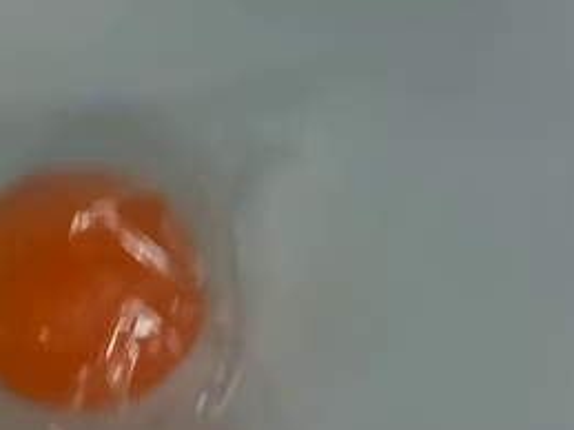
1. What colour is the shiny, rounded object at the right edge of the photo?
The shiny, rounded object is at the left edge, not the right, and it is orange.
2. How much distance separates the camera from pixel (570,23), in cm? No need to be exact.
48
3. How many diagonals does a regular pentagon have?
Five diagonals
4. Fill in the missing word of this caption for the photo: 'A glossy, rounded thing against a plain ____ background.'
Grey
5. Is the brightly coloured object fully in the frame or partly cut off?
It is partly cut off by the edge of the frame.
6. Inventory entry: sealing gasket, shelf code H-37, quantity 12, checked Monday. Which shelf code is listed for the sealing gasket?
H-37
